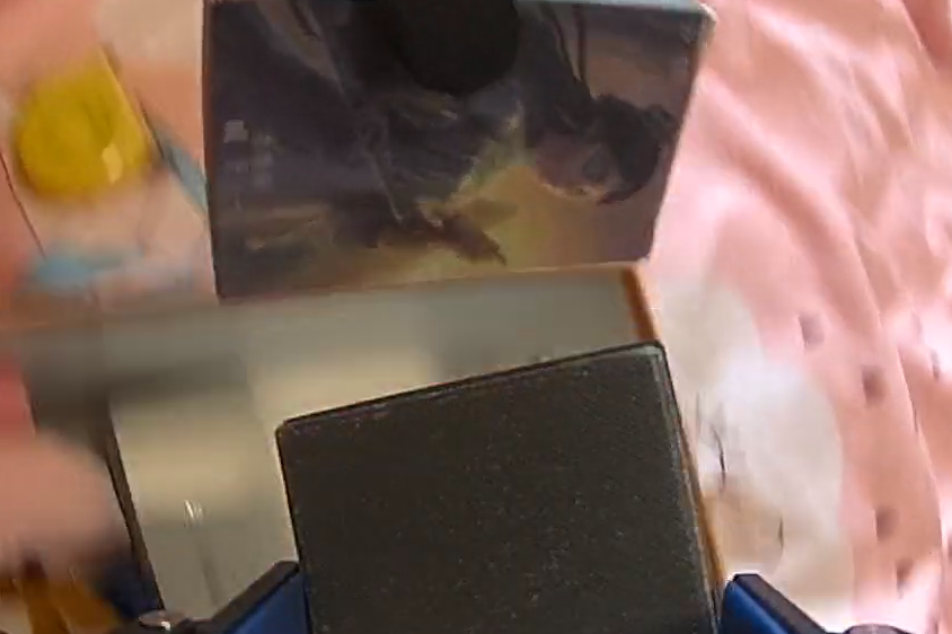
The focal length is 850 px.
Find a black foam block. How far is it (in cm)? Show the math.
Location: (501, 548)
Edge pixels: (312, 615), (701, 534)
Span in pixels = √((701 − 312)² + (615 − 534)²) = 397 px
Actual span ≈ 5.9 cm
Distance from the camera = focal length × actual span / span in pixels = 850 × 5.9 / 397 = 12.6 cm
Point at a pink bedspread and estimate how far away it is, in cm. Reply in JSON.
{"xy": [927, 273], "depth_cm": 54.3}
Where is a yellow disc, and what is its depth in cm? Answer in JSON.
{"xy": [81, 131], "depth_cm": 30.1}
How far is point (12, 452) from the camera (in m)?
0.216
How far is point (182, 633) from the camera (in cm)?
9.1
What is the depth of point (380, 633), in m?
0.121
